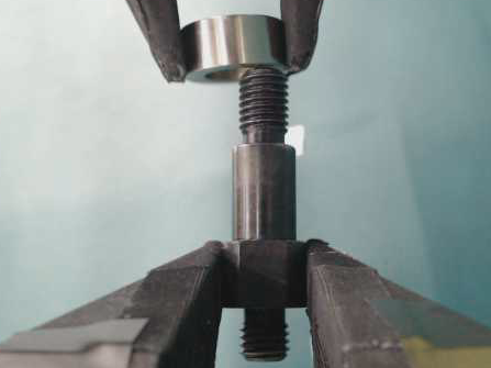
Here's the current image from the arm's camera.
> Let me know the length of the small thick silvery-grey metal washer. Give it in meters.
0.022 meters
> Not the length, the width: how wide is the small thick silvery-grey metal washer? Give it in meters.
0.015 meters
> I'd like the distance from the camera to the small thick silvery-grey metal washer. Give it in meters.
0.156 meters
